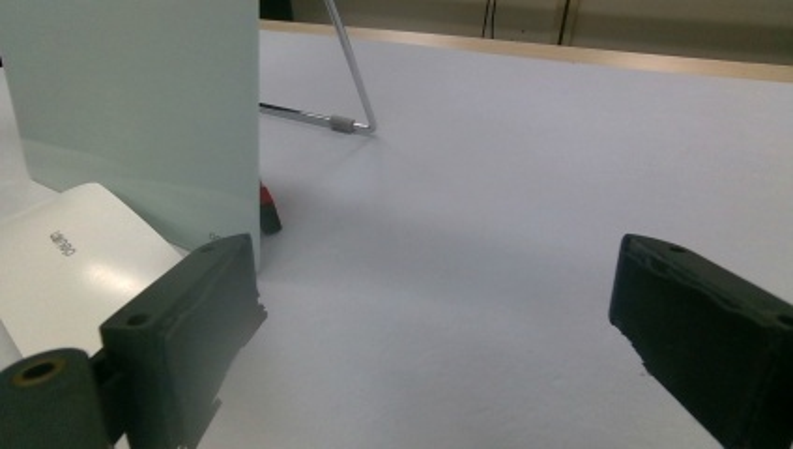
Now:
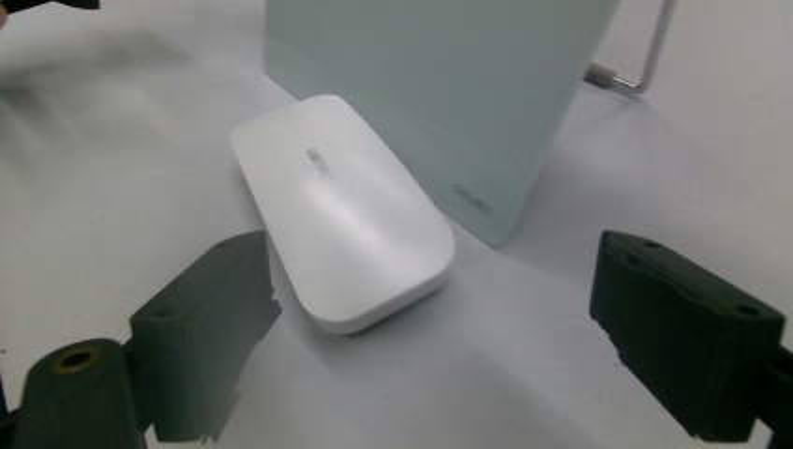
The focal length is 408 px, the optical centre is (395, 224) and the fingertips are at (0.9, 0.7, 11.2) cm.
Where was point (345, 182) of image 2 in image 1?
[87, 253]
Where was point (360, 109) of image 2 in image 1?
[114, 188]
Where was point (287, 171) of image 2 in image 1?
[28, 258]
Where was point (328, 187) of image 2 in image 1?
[69, 262]
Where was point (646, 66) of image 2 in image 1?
[365, 110]
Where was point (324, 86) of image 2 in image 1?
[85, 173]
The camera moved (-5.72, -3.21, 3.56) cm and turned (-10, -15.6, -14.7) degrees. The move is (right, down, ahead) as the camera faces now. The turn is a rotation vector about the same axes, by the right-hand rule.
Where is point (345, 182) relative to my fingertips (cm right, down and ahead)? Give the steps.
Match in image 1: (87, 253)
Lens distortion: small
Corrected for the turn = (87, 253) rotated by (10, 15.6, 14.7) degrees = (241, 127)
Disparity in x = 241 - 345 = -104 px
Pixels from centre = 241 - 395 = -154 px
Depth = (focal length · move right - pixels from centre · move ahead) / disparity = (408 · (-5.72) - (-154) · 3.56) / (-104) = (-2333.76 - (-548.24)) / (-104) = -1785.52 / (-104) = 17.2 cm
Right of the camera = (x - centre x) · depth / focal length = (345 - 395) · 17.2 / 408 = -2.1 cm
Down from the camera = (y - centre y) · depth / focal length = (182 - 224) · 17.2 / 408 = -1.8 cm
From the fingertips = (right, down, depth) - fingertips = (-2.1, -1.8, 17.2) - (0.9, 0.7, 11.2) = (-3.0, -2.5, 6.0) cm
Would the fingertips close on that exact spot? no
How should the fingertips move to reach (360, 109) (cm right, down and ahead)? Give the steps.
Match in image 1: (114, 188)
Lens distortion: small
Corrected for the turn = (114, 188) rotated by (10, 15.6, 14.7) degrees = (271, 73)
Disparity in x = 271 - 360 = -89 px
Pixels from centre = 271 - 395 = -124 px
Depth = (focal length · move right - pixels from centre · move ahead) / disparity = (408 · (-5.72) - (-124) · 3.56) / (-89) = (-2333.76 - (-441.44)) / (-89) = -1892.32 / (-89) = 21.3 cm
Right of the camera = (x - centre x) · depth / focal length = (360 - 395) · 21.3 / 408 = -1.8 cm
Down from the camera = (y - centre y) · depth / focal length = (109 - 224) · 21.3 / 408 = -6.0 cm
From the fingertips = (right, down, depth) - fingertips = (-1.8, -6.0, 21.3) - (0.9, 0.7, 11.2) = (-2.7, -6.7, 10.1) cm
Would the fingertips close on that exact spot? no
